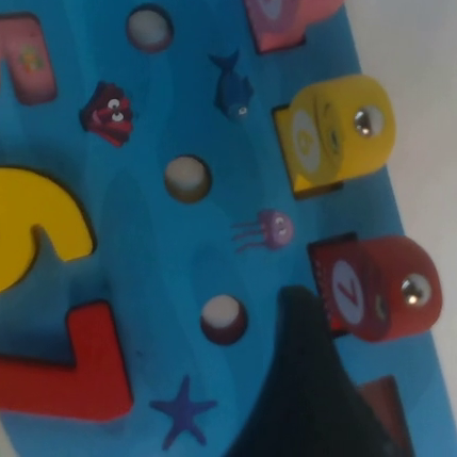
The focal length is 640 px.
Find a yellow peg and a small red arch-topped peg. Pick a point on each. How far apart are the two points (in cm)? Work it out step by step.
Yellow peg: at (336, 139), depth ≈ 14.2 cm
Small red arch-topped peg: at (378, 289), depth ≈ 14.5 cm
Difference across the image ≈ 3.5 cm
Depth difference = 14.5 - 14.2 = 0.3 cm
Total distance = √(difference across the image² + depth difference²) = √(3.5² + 0.3²) = 3.5 cm
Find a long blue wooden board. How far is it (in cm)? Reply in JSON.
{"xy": [152, 104], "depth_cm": 16.6}
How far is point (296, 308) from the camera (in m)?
0.101
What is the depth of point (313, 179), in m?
0.156
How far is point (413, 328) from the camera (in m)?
0.144
